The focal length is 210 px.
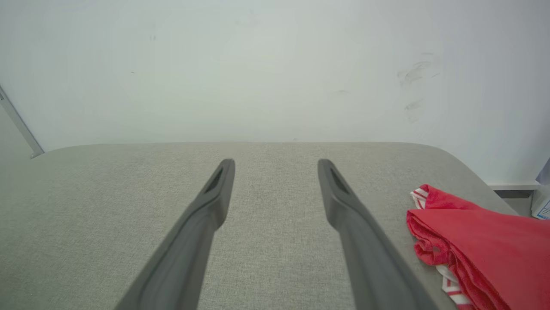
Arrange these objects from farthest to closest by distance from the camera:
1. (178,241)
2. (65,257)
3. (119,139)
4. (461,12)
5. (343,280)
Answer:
(119,139) → (461,12) → (65,257) → (343,280) → (178,241)

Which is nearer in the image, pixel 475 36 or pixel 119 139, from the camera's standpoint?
pixel 475 36

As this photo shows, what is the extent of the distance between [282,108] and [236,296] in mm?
533

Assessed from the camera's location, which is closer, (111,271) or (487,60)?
(111,271)

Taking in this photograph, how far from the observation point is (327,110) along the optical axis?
64.6 cm

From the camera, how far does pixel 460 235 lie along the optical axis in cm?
21.6

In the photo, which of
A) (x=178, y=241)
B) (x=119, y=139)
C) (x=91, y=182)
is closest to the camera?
(x=178, y=241)

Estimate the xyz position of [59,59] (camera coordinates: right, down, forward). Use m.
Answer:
(-0.720, -0.313, 0.665)

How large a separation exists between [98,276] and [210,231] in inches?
10.97

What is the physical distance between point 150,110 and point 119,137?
0.208m

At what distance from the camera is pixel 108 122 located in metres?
0.767

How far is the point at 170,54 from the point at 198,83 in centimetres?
11.2

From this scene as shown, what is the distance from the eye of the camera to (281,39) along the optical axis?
22.22 inches

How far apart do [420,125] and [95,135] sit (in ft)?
3.836

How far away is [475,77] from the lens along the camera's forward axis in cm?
54.4

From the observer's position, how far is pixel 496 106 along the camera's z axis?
22.47 inches

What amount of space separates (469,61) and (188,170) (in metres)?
0.748

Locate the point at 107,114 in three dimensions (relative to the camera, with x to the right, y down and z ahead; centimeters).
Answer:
(-61.0, -13.8, 75.0)

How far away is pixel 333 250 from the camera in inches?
9.86

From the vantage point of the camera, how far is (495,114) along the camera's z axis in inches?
22.90

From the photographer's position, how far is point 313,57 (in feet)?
1.897

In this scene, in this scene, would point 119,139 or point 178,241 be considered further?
point 119,139

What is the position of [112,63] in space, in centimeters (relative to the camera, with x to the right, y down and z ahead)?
(-51.6, -28.4, 65.2)
